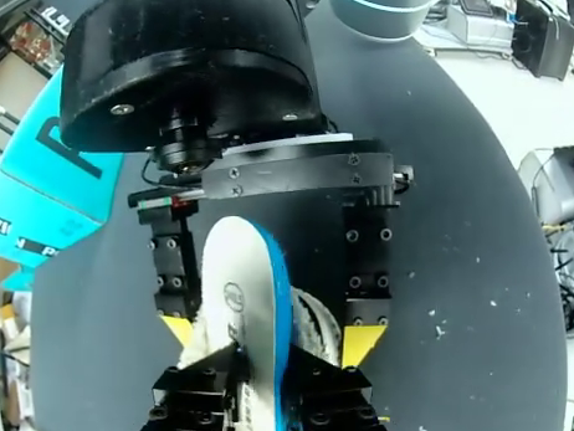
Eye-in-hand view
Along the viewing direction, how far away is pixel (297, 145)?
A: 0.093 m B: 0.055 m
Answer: A
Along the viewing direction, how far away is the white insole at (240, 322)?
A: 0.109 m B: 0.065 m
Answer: A
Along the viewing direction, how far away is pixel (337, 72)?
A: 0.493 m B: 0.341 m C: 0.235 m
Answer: C
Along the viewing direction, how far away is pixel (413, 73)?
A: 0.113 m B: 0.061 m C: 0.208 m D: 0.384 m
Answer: C
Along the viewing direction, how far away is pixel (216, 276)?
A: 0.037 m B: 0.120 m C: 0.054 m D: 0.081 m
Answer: B
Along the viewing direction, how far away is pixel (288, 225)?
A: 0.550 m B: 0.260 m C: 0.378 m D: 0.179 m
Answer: D
